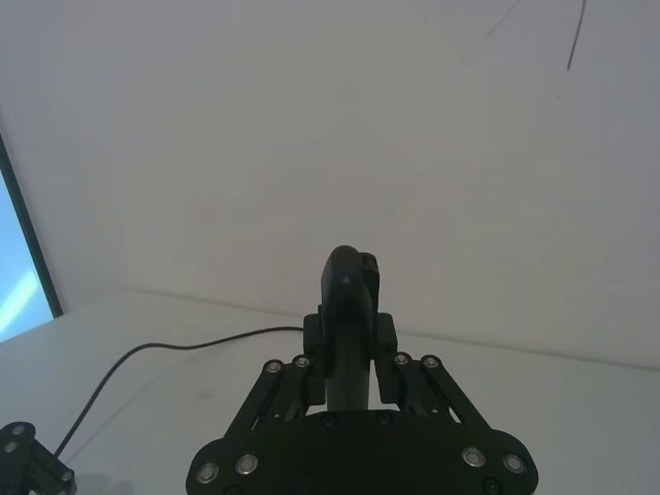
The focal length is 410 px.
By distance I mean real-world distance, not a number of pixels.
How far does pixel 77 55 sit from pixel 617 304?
865mm

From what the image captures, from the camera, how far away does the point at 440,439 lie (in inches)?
4.17

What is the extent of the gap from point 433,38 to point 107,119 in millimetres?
562

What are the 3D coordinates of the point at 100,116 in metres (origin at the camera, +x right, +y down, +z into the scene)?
(-0.402, -0.229, 0.698)

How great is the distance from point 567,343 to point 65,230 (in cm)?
97.1

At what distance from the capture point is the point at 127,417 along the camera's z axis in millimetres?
463

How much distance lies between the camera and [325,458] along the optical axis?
0.100 m

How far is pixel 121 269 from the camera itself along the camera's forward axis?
0.845 meters

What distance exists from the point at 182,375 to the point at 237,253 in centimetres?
21.9

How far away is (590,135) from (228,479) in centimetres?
43.5

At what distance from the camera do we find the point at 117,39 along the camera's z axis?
2.043 feet

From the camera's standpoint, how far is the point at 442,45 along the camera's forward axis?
0.426 meters

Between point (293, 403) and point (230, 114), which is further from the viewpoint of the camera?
point (230, 114)

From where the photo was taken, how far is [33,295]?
1027mm

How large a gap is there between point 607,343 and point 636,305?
5.8 cm

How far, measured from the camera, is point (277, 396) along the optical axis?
13.7 centimetres

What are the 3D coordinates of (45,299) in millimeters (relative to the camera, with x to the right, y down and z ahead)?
(-729, 133, 1022)

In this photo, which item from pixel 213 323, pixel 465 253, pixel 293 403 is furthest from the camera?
pixel 213 323

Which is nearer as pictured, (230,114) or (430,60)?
(430,60)

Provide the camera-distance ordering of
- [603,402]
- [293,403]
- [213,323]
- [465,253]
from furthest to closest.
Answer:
[213,323] > [465,253] > [603,402] > [293,403]

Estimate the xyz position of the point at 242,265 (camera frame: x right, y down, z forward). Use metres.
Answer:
(-0.149, 0.030, 0.679)

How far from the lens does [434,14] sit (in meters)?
0.421

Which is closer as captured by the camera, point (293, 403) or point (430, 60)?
point (293, 403)
